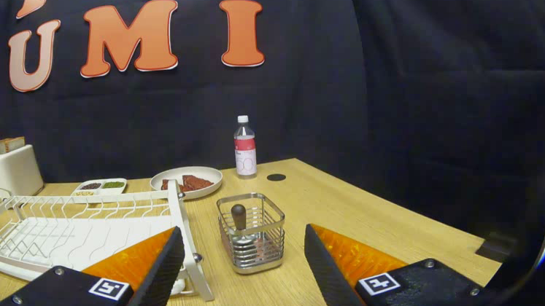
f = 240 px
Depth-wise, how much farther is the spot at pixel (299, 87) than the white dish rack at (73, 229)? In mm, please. 525 mm.
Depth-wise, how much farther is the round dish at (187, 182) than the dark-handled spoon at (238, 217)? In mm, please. 325 mm.
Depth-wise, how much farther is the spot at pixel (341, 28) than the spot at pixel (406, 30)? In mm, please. 142 mm.
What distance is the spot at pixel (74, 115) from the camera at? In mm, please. 575 mm.
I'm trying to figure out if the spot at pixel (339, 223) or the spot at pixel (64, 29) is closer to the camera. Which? The spot at pixel (339, 223).
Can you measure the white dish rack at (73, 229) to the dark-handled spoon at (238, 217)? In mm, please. 328 mm.
